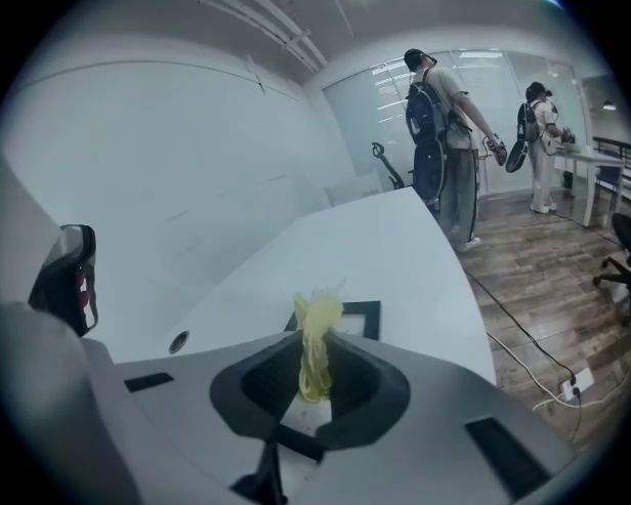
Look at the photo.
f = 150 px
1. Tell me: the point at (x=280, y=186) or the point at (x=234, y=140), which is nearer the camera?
The point at (x=234, y=140).
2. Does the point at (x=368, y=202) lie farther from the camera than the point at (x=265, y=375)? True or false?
True.
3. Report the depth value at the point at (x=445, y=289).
Around 5.7 inches.
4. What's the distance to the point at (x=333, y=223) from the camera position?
Around 20.2 inches.
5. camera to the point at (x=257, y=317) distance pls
Around 9.4 inches.
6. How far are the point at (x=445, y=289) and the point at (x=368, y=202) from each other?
Around 19.9 inches.
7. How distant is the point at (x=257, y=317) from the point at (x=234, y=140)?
Around 43.2 inches.
